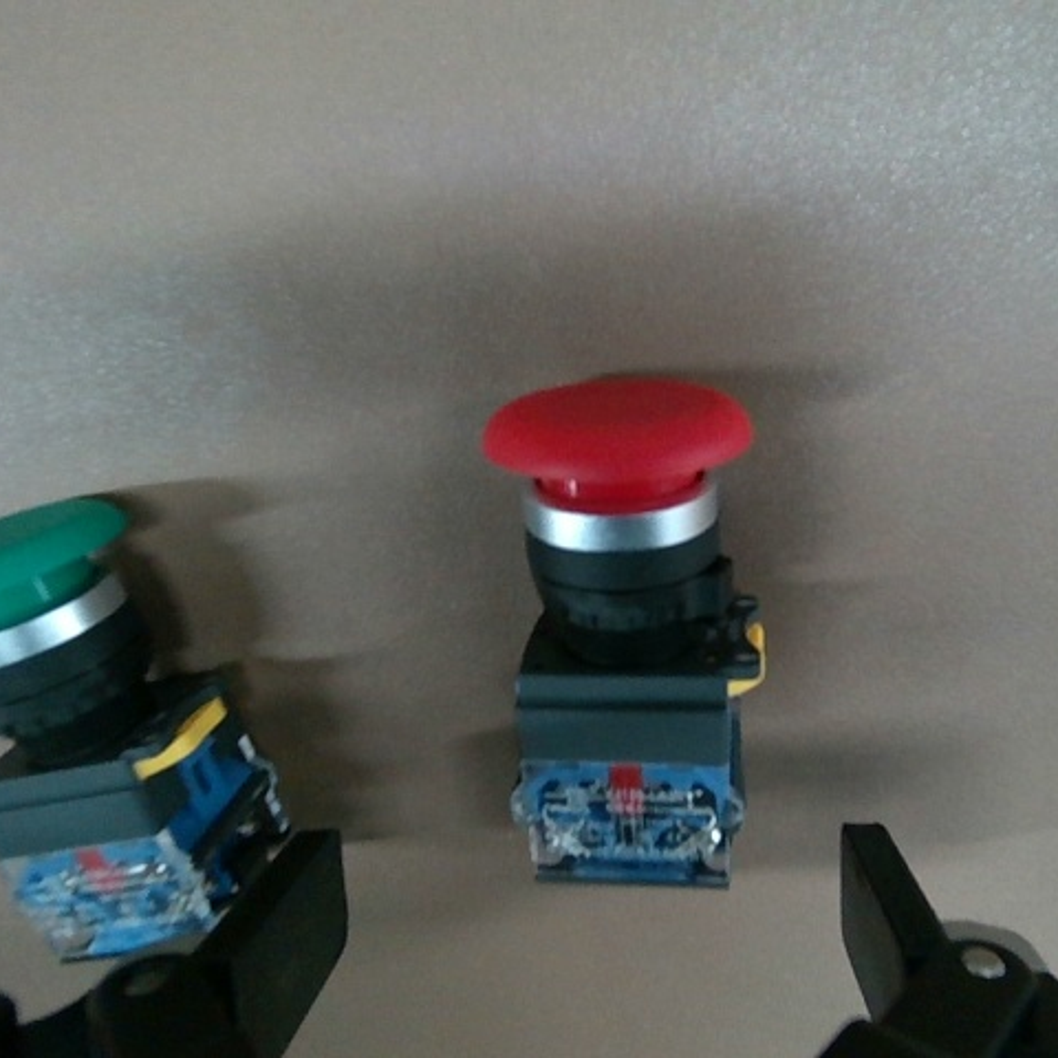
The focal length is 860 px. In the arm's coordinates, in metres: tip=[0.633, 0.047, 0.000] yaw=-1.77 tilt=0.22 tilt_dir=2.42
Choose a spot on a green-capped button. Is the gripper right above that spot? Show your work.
Green-capped button: at (23, 563)
Where the gripper would land: (599, 817)
Gap right in the image ≈ -0.087 m
Gap up in the image ≈ 0.062 m
Image right, in the arm's axes = (cos(yaw), sin(yaw)) = (cos(-1.77), sin(-1.77)) = (-0.198, -0.980)
Image up, in the arm's axes = (-sin(yaw), cos(yaw)) = (0.980, -0.198)
Move = gap right × image right + gap up × image up = -0.087 × (-0.198, -0.980) + 0.062 × (0.980, -0.198) = (0.078, 0.073) m
New position = tip + move = (0.633, 0.047) + (0.078, 0.073) = (0.711, 0.120) m
Distance to move = √(0.078² + 0.073²) = 0.107 m
Lined up (within 0.02 m)? 0.107 ≥ 0.02, so no
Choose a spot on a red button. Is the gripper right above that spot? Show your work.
Red button: at (611, 446)
Where the gripper would land: (599, 817)
Gap right in the image ≈ 0.009 m
Gap up in the image ≈ 0.081 m
Image right, in the arm's axes = (cos(yaw), sin(yaw)) = (cos(-1.77), sin(-1.77)) = (-0.198, -0.980)
Image up, in the arm's axes = (-sin(yaw), cos(yaw)) = (0.980, -0.198)
Move = gap right × image right + gap up × image up = 0.009 × (-0.198, -0.980) + 0.081 × (0.980, -0.198) = (0.078, -0.025) m
New position = tip + move = (0.633, 0.047) + (0.078, -0.025) = (0.711, 0.022) m
Distance to move = √(0.078² + (-0.025)²) = 0.082 m
Lined up (within 0.02 m)? 0.082 ≥ 0.02, so no
